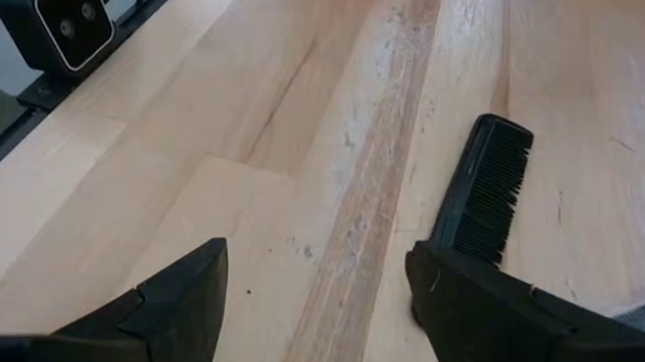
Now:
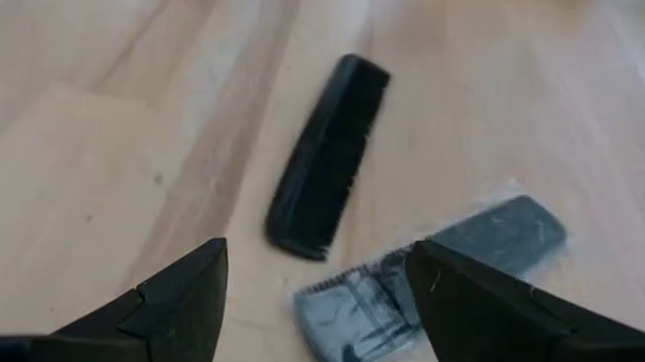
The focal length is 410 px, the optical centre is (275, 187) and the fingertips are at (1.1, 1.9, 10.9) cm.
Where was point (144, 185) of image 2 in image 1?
[294, 258]
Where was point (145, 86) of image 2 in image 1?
[288, 155]
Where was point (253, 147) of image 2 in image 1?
[393, 219]
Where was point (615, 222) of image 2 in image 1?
out of view
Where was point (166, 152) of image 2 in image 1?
[312, 225]
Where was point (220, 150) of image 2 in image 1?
[362, 222]
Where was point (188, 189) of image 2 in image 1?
[335, 262]
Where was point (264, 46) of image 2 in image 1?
[396, 108]
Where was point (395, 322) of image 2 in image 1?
out of view
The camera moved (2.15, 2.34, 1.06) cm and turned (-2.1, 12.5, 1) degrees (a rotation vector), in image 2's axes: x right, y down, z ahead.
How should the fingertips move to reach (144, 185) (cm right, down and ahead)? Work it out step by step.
Same point in image 1: (294, 258)
Lens distortion: small
With the camera's turn undone = (294, 258) rotated by (2.1, -12.5, -1) degrees = (205, 244)
Disparity in x = 205 − 144 = 61 px
Pixels from centre = 205 − 275 = -70 px
Depth = (focal length × move right − pixels from centre × move ahead) ÷ disparity = (410 × 2.15 − (-70) × 1.06) ÷ 61 = (881.5 − (-74.2)) ÷ 61 = 955.7 ÷ 61 = 15.7 cm
Right of the camera = (x − centre x) × depth ÷ focal length = (144 − 275) × 15.7 ÷ 410 = -5.0 cm
Down from the camera = (y − centre y) × depth ÷ focal length = (185 − 187) × 15.7 ÷ 410 = -0.1 cm
Offset = (right, down, depth) − fingertips = (-5.0, -0.1, 15.7) − (1.1, 1.9, 10.9) = (-6.1, -2.0, 4.8) cm
Between the fingers? no
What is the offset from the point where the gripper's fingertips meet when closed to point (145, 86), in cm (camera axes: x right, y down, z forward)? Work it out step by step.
Same point in image 1: (288, 155)
Lens distortion: small
With the camera's turn undone = (288, 155) rotated by (2.1, -12.5, -1) degrees = (197, 140)
Disparity in y = 140 − 86 = 54 px
Pixels from centre = 140 − 187 = -47 px
Depth = (focal length × move down − pixels from centre × move ahead) ÷ disparity = (410 × 2.34 − (-47) × 1.06) ÷ 54 = (959.4 − (-49.82)) ÷ 54 = 1009.22 ÷ 54 = 18.7 cm
Right of the camera = (x − centre x) × depth ÷ focal length = (145 − 275) × 18.7 ÷ 410 = -5.9 cm
Down from the camera = (y − centre y) × depth ÷ focal length = (86 − 187) × 18.7 ÷ 410 = -4.6 cm
Offset = (right, down, depth) − fingertips = (-5.9, -4.6, 18.7) − (1.1, 1.9, 10.9) = (-7.0, -6.5, 7.8) cm
Between the fingers? no
